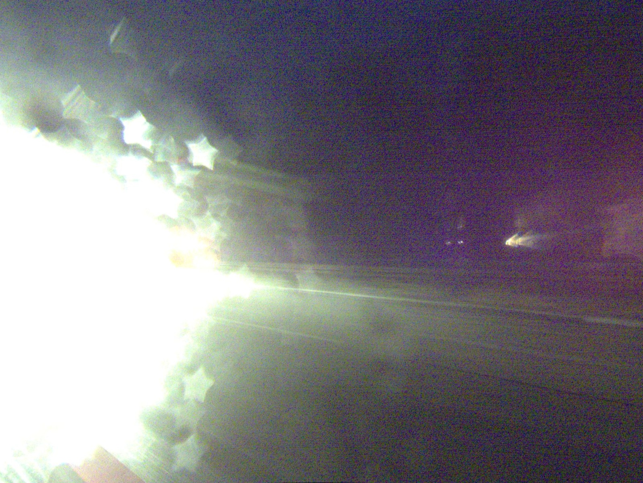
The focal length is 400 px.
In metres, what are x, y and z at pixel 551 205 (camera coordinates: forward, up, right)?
(28.22, 2.49, 16.22)

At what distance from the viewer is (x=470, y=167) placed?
1214 inches

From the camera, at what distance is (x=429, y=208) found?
37030mm

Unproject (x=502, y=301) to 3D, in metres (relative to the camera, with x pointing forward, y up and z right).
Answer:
(8.94, -1.30, 4.04)

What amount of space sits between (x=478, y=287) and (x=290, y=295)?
5295 mm

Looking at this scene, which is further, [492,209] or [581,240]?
[492,209]

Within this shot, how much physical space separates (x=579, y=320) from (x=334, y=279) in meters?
7.01

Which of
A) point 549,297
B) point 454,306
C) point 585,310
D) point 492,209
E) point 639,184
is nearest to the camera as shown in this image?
point 585,310

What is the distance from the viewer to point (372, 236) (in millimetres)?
35879

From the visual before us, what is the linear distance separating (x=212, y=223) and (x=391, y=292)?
4974 centimetres

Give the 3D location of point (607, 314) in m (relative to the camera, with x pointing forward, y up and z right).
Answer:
(7.54, -1.34, 5.38)

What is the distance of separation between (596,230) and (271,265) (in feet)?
75.3

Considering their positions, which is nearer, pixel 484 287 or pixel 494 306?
pixel 494 306

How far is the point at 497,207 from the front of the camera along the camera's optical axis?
104 ft

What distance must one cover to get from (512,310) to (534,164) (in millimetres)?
30057

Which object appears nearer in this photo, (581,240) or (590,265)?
(590,265)

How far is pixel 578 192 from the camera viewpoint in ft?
96.9

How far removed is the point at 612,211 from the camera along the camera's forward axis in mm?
26317

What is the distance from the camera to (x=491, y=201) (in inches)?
1371

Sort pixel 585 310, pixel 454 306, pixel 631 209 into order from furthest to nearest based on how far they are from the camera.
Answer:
pixel 631 209, pixel 454 306, pixel 585 310

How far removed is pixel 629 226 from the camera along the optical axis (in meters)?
26.8

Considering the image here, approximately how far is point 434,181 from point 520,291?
2535cm

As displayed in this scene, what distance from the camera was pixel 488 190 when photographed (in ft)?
115
